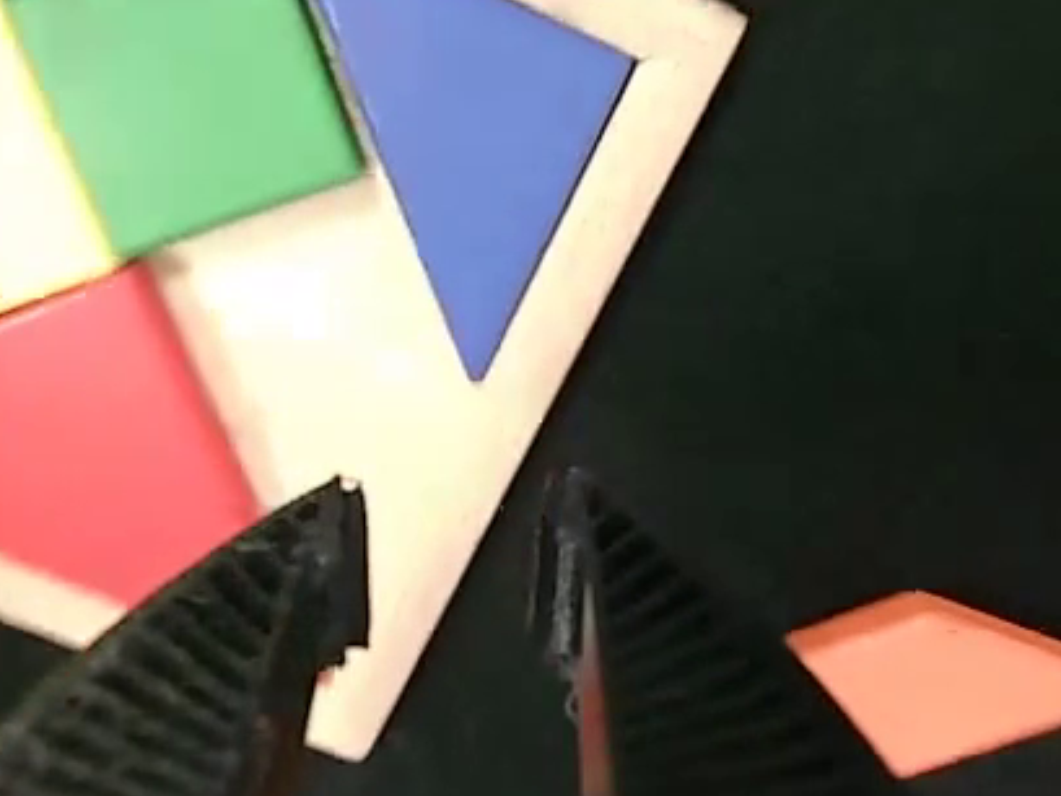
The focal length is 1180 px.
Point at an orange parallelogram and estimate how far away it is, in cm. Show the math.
Pixel: (966, 678)
Edges: (948, 599), (996, 749)
Size in pixels = √((996 - 948)² + (749 - 599)²) = 157 px
Actual size ≈ 2.4 cm
Depth = focal length · actual size / size in pixels = 1180 · 2.4 / 157 = 18.0 cm
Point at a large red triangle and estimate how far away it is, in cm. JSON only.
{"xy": [22, 434], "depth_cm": 17.2}
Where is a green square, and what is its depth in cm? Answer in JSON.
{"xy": [188, 81], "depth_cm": 15.7}
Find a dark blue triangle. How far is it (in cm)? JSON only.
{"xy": [460, 99], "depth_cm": 15.6}
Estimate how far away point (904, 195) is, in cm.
16.4
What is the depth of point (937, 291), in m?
0.168
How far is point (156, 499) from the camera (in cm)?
17.2
